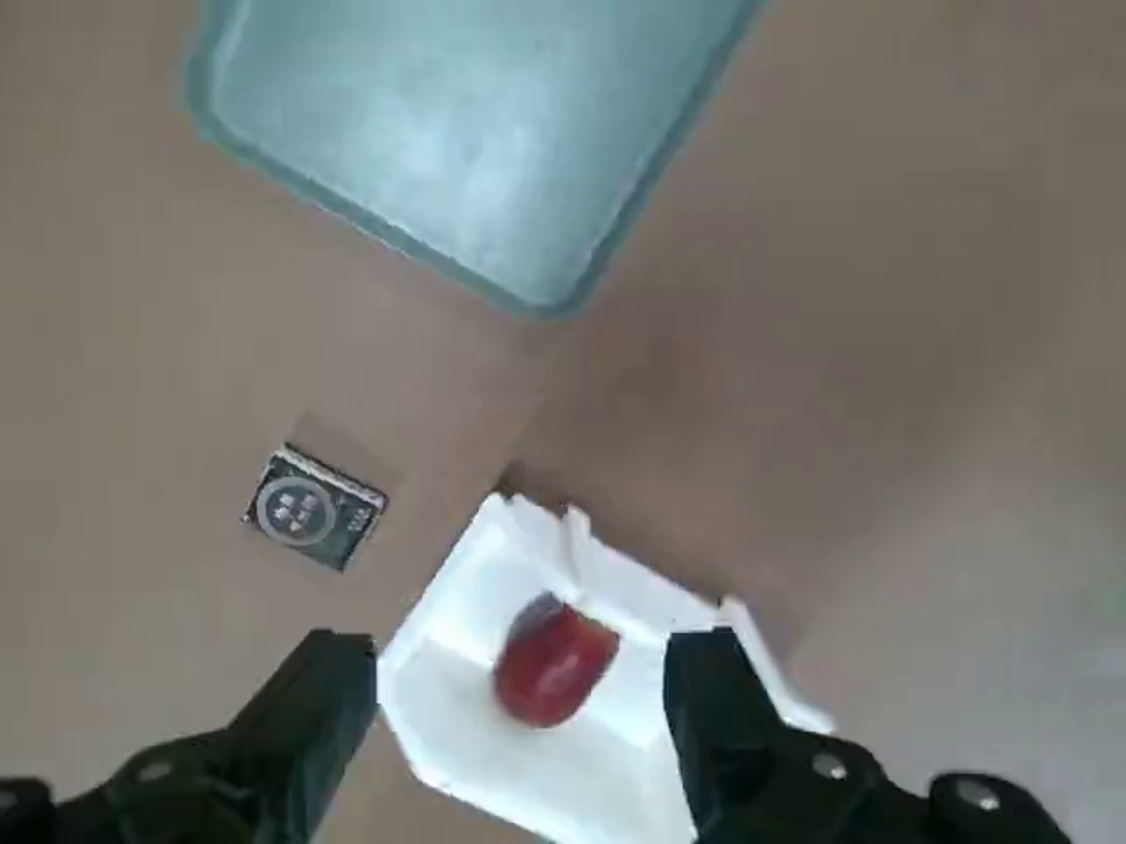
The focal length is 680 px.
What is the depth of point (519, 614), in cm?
47.7
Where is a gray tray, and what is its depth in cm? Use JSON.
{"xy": [465, 130], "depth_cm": 38.8}
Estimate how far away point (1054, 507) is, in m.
0.48
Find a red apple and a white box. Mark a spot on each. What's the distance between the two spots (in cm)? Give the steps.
Red apple: at (555, 654), depth ≈ 42.2 cm
White box: at (616, 774), depth ≈ 47.6 cm
Gap in the image plane ≈ 11.1 cm
Depth gap = 47.6 - 42.2 = 5.4 cm
Distance = sqrt(gap in the image plane^2 + depth gap^2) = sqrt(11.1^2 + 5.4^2) = 12.3 cm
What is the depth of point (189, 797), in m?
0.09
